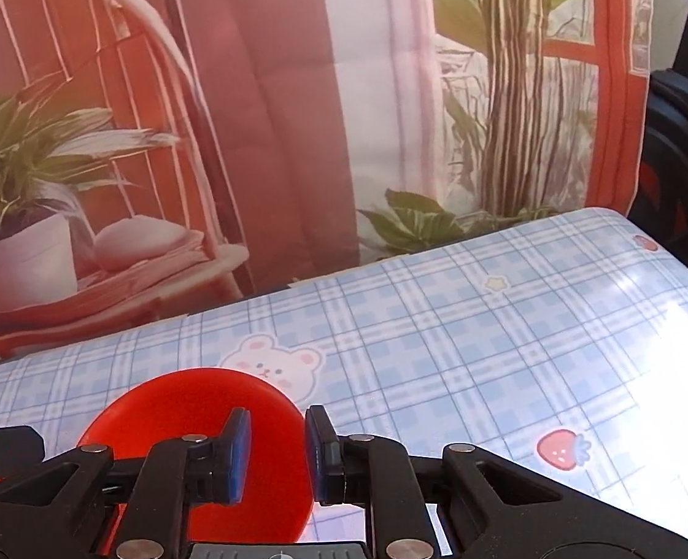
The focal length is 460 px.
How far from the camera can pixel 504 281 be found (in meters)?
0.308

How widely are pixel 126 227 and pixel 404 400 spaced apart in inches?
11.35

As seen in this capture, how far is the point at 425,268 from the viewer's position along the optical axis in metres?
0.332

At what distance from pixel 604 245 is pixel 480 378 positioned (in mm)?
175

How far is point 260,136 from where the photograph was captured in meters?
0.372

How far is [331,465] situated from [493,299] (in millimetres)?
229

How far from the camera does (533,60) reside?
0.379 m

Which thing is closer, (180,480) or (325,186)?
(180,480)

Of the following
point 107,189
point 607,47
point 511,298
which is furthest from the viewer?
point 607,47

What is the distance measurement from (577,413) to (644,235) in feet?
0.717

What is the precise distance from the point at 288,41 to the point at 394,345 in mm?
241

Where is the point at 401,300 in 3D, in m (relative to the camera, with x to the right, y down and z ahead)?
(0.039, 0.014, 0.307)

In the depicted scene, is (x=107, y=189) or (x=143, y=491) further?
(x=107, y=189)

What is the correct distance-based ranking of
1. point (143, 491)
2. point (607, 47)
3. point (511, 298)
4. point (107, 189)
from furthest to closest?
1. point (607, 47)
2. point (107, 189)
3. point (511, 298)
4. point (143, 491)

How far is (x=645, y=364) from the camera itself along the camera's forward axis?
0.238 meters

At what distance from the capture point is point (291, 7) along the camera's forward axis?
0.306 metres

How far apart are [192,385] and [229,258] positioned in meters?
0.250

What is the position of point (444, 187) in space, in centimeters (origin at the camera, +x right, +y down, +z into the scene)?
(10.3, -9.3, 45.3)

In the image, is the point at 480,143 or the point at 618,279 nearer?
the point at 618,279

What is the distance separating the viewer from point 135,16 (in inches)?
10.61

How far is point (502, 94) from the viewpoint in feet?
1.295

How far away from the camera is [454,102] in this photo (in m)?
0.392

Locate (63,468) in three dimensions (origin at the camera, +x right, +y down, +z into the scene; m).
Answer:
(-0.054, 0.037, 0.072)
